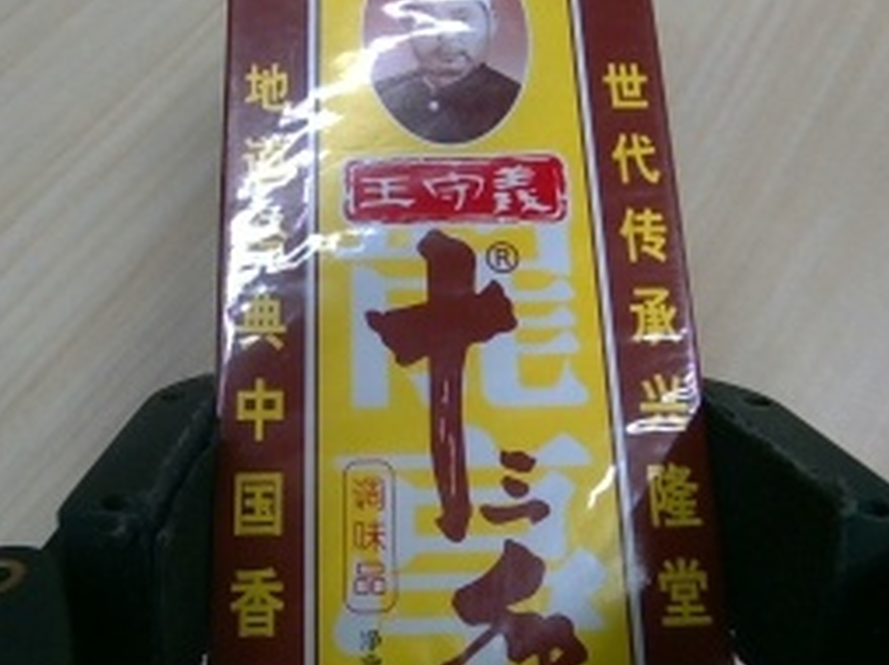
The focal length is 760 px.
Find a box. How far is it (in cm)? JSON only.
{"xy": [474, 635], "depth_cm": 7.5}
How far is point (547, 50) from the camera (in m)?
0.091
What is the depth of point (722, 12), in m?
0.159
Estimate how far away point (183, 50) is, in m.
0.162
